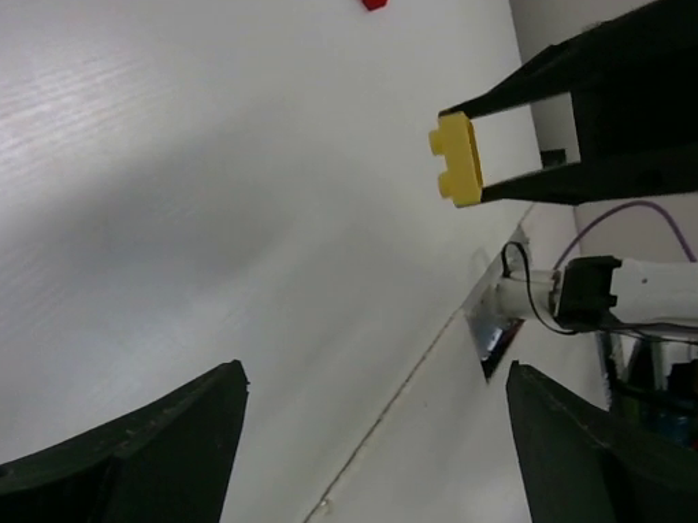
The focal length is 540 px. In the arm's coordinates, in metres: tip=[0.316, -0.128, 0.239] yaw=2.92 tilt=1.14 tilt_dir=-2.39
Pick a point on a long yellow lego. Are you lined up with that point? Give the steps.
Long yellow lego: pixel (461, 184)
Going straight down, the gripper lands at: (59, 341)
Offset right in the image ≈ 0.055 m
Offset up in the image ≈ 0.063 m
Image right, in the arm's axes = (cos(yaw), sin(yaw)) = (cos(2.92), sin(2.92)) = (-0.976, 0.220)
Image up, in the arm's axes = (-sin(yaw), cos(yaw)) = (-0.220, -0.976)
Move = offset right × image right + offset up × image up = 0.055 × (-0.976, 0.220) + 0.063 × (-0.220, -0.976) = (-0.068, -0.049) m
Target = tip + move = (0.316, -0.128) + (-0.068, -0.049) = (0.248, -0.177) m
Length of the move = √((-0.068)² + (-0.049)²) = 0.084 m
Lined up (within 0.02 m)? 0.084 ≥ 0.02, so no
